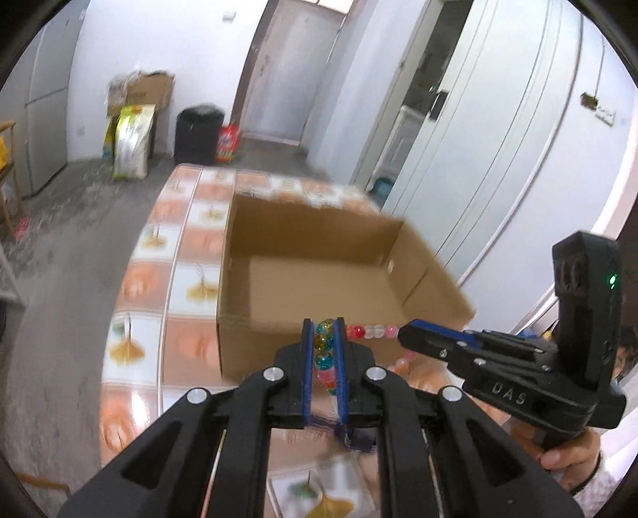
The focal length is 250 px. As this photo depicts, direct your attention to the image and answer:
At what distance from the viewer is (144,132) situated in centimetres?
107.3

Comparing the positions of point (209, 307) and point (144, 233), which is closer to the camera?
point (209, 307)

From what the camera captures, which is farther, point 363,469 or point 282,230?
point 282,230

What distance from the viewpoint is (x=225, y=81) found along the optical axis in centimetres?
137.4

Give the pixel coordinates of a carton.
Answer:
[143, 89]

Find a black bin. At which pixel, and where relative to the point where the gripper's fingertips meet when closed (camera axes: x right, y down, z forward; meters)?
(198, 133), offset (-0.810, -0.939, 1.184)

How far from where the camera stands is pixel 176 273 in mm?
305

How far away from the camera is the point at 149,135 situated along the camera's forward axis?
1.139 m

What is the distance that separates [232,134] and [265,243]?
5.636 feet

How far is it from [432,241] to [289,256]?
0.911m

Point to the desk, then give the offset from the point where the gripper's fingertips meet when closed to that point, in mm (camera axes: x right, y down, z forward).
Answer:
(132,279), offset (-258, -20, 135)

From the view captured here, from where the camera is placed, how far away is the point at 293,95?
7.500 ft

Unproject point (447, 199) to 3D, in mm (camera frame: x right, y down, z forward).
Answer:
(579, -314, 970)

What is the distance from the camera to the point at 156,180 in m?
1.274

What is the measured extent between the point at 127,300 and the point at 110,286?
72.0cm

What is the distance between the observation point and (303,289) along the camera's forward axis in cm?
36.4

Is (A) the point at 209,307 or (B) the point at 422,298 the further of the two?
(B) the point at 422,298

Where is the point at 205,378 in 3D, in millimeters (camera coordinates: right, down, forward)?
(-121, 116, 221)

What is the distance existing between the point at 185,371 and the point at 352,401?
8.80 inches

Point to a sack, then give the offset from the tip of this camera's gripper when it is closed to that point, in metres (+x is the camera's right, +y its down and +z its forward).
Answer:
[129, 141], offset (-1.188, -0.830, 0.904)

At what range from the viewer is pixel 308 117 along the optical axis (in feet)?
8.185
